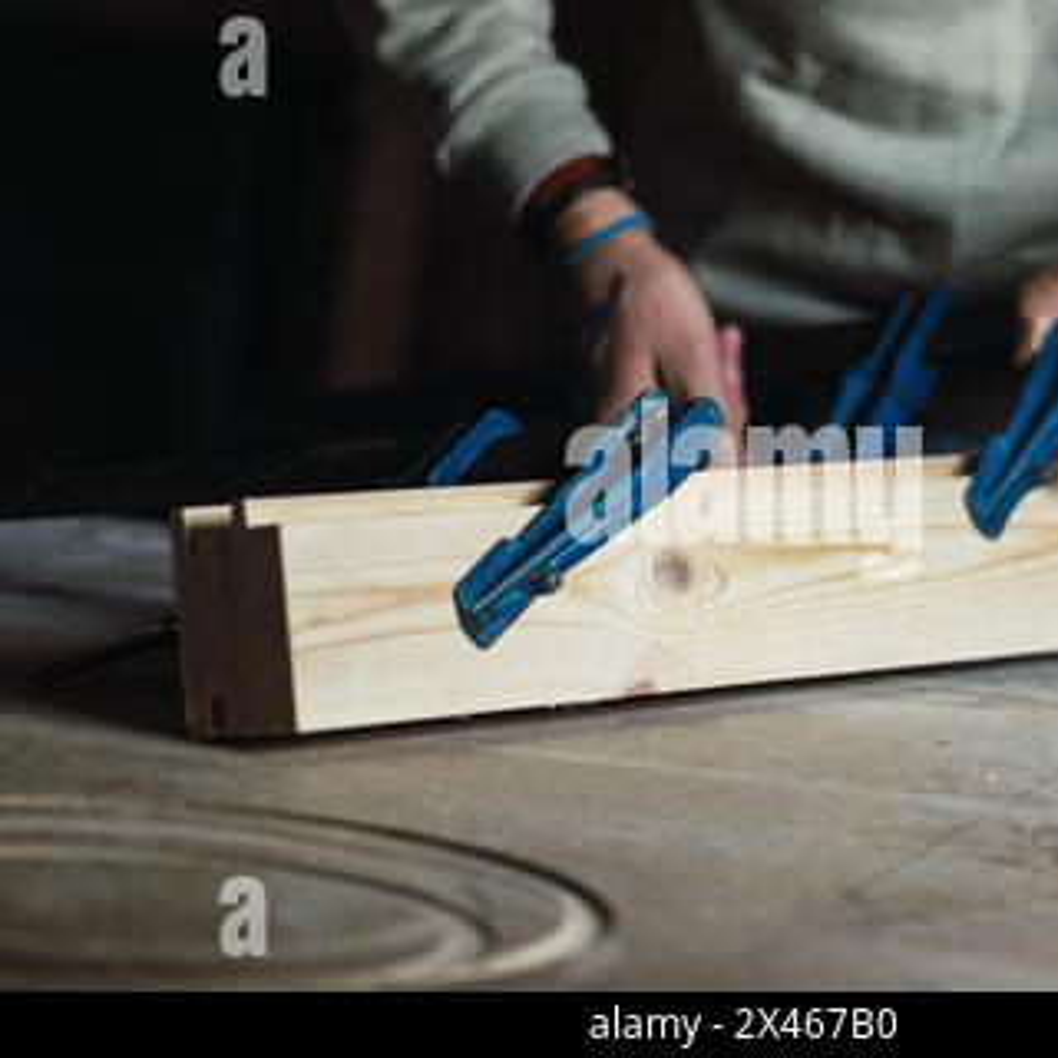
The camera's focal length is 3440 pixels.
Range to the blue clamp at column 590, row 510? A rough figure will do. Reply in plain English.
From the viewpoint of this photo, the blue clamp at column 590, row 510 is 130cm away.

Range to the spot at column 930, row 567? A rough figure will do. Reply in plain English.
From the viewpoint of this photo, the spot at column 930, row 567 is 142cm away.

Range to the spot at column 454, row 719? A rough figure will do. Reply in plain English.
From the viewpoint of this photo, the spot at column 454, row 719 is 132cm away.

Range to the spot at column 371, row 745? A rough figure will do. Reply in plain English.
From the viewpoint of this photo, the spot at column 371, row 745 is 128cm away.

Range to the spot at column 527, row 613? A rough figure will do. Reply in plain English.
From the viewpoint of this photo, the spot at column 527, row 613 is 131cm away.

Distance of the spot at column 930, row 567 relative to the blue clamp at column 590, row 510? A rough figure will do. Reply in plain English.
From the blue clamp at column 590, row 510 to the spot at column 930, row 567 it is 18cm.

